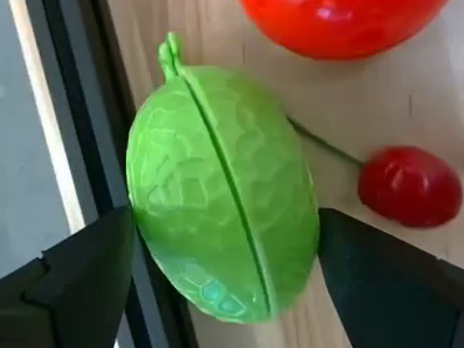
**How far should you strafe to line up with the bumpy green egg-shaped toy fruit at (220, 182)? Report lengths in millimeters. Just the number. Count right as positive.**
-3

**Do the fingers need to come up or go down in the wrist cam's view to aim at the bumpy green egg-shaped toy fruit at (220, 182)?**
up

